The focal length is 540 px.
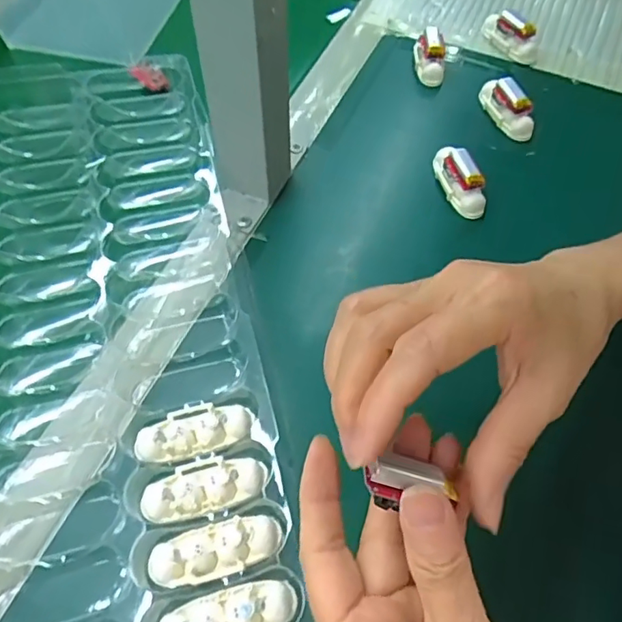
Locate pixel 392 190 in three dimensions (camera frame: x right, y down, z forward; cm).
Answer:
(6.2, -9.1, 40.7)

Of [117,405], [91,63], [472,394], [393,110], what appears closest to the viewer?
[472,394]

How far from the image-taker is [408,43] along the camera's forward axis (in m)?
0.50

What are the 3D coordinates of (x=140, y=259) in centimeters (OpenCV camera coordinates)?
(-11.5, -3.5, 36.9)

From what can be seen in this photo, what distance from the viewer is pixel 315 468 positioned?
0.709 feet

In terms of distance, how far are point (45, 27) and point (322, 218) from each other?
31.2 centimetres

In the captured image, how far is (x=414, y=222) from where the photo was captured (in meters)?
0.39

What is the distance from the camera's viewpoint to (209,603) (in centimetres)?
25.4

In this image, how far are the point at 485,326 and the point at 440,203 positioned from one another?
240 millimetres

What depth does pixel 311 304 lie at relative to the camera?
0.35 m

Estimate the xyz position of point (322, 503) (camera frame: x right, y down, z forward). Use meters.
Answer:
(0.005, 0.075, 0.210)

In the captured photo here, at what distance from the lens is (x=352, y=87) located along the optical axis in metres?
0.47

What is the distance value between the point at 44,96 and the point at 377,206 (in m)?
0.28

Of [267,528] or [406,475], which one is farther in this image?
[267,528]

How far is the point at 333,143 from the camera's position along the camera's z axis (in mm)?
431

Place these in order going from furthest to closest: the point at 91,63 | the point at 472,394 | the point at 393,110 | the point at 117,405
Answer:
1. the point at 91,63
2. the point at 393,110
3. the point at 117,405
4. the point at 472,394

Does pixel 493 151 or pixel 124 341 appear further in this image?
pixel 493 151

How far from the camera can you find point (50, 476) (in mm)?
305

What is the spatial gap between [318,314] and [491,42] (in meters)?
0.33

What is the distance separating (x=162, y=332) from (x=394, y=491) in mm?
203

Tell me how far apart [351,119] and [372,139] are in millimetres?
28

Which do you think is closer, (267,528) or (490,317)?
(490,317)

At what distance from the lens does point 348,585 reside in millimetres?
197
